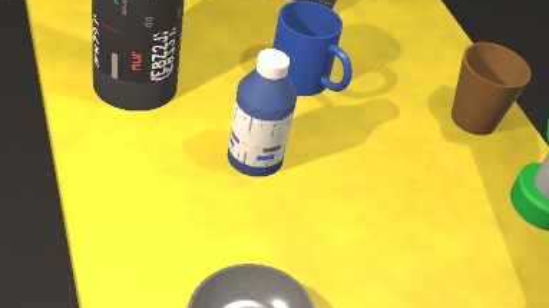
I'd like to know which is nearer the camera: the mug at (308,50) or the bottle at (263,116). Of the mug at (308,50) and the bottle at (263,116), the camera is closer to the bottle.
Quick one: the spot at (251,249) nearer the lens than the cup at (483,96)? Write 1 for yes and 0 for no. 1
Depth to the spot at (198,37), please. The spot at (198,37) sits 96.8 centimetres from the camera.
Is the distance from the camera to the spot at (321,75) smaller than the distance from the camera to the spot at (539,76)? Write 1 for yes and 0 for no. 1
